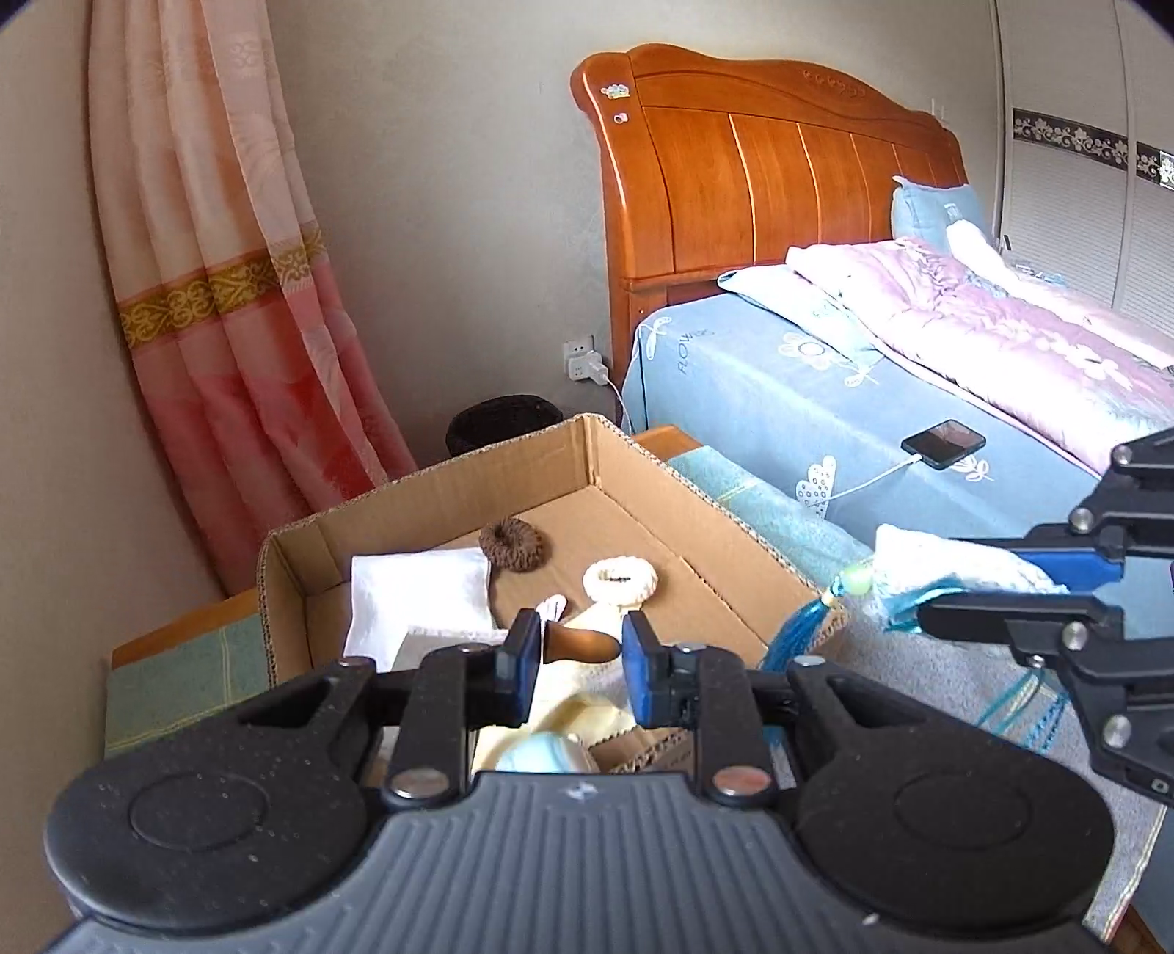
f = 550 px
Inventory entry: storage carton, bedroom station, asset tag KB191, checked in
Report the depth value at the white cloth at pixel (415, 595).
Roughly 32.1 cm from the viewpoint.
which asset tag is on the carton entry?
KB191
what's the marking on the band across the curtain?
It's a gold band with an ornate scroll pattern.
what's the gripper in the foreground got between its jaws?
a small brown, rounded piece
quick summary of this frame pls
A gripper works over an open cardboard box of small soft items on a cloth-covered table, with a second gripper at right and a bed behind.
